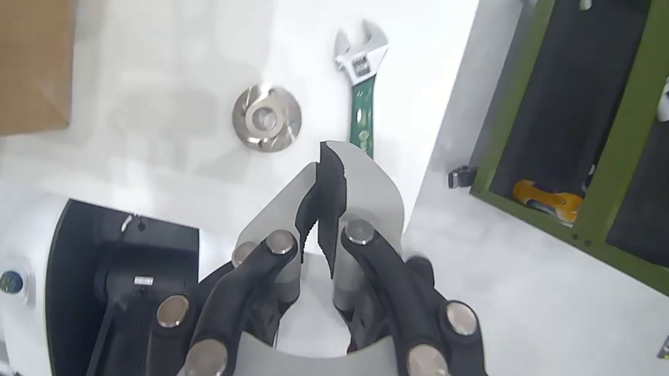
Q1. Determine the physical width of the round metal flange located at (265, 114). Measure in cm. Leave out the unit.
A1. 5.7

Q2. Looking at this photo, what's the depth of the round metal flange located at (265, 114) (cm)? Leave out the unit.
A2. 23.3

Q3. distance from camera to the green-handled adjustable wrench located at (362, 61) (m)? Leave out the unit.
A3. 0.235

